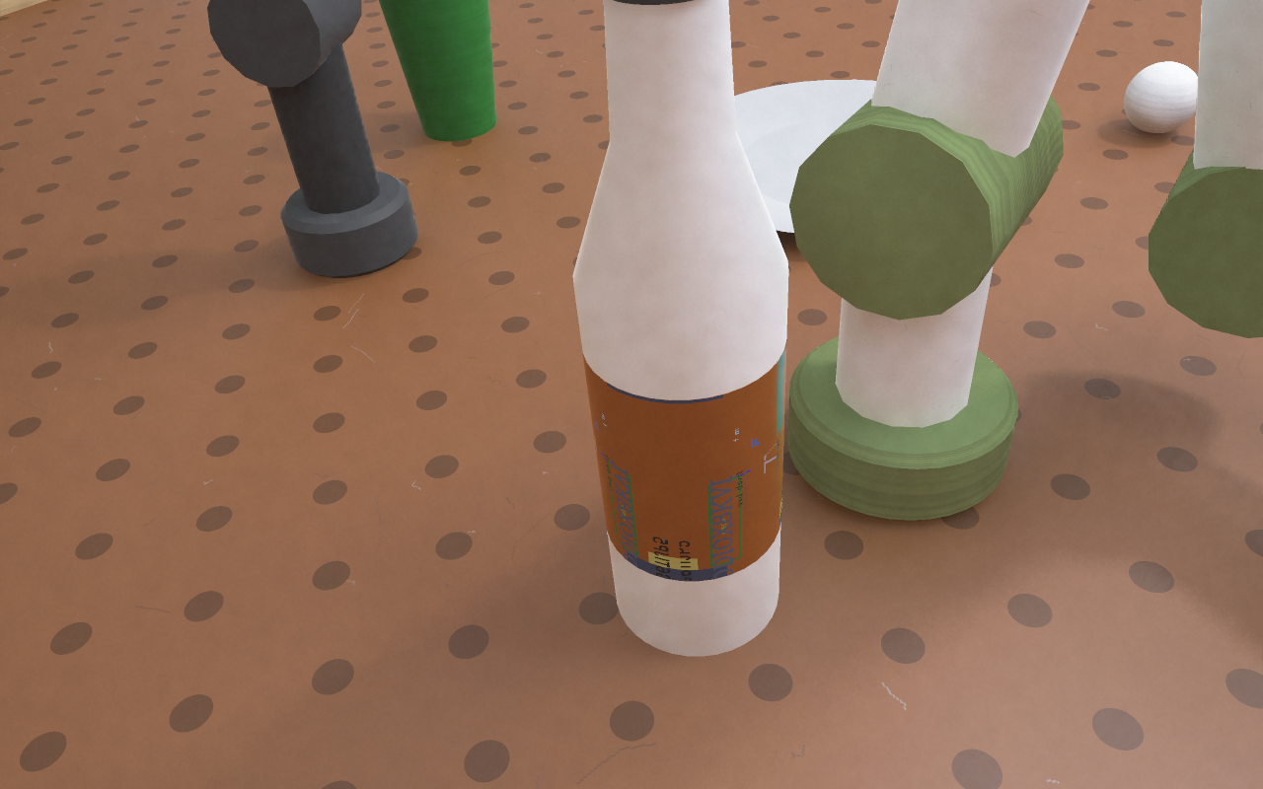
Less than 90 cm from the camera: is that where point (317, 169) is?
Yes.
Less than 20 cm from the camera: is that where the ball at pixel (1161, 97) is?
No.
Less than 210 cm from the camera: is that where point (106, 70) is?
Yes.
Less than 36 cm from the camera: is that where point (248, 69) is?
No.
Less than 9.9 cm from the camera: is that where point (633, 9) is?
No.
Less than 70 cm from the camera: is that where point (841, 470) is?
Yes.
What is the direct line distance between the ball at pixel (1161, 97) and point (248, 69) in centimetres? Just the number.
52.3
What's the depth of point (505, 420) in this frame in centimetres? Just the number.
43.7
